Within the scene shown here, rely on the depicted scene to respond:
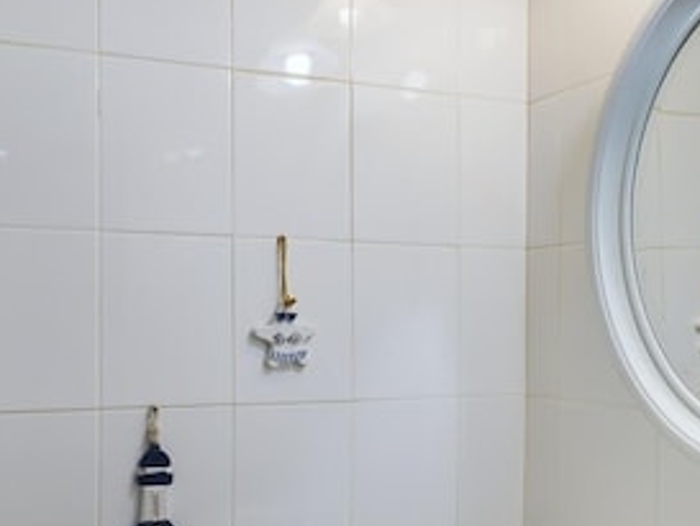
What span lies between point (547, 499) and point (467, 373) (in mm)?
262

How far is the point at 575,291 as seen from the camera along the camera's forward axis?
1.43 metres

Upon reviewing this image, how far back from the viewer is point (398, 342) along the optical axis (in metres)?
1.39

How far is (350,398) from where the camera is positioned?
4.39ft

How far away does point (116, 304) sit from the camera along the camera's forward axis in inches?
45.6

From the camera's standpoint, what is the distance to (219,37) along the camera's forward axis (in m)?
1.27

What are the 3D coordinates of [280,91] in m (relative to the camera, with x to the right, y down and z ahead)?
(-0.12, -0.27, 1.32)

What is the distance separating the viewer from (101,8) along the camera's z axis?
3.90ft

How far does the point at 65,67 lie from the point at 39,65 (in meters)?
0.04

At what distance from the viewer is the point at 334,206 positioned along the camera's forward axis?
135cm

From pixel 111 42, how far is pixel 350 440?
73 cm

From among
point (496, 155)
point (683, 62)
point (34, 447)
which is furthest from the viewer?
point (496, 155)

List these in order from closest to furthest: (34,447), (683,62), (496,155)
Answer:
(34,447)
(683,62)
(496,155)

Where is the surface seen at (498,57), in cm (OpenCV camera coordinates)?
(25, -36, 154)

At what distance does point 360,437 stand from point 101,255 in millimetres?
523

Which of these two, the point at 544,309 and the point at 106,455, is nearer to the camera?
the point at 106,455

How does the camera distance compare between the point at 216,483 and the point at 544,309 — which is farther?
the point at 544,309

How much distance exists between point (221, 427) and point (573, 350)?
0.62 m

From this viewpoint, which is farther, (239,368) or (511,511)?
(511,511)

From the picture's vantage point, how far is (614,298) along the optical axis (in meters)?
1.32

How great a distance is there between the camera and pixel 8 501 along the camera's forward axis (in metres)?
1.06

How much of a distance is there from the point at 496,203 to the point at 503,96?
0.64 ft

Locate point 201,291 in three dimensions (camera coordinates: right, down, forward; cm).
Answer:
(-23, 5, 122)
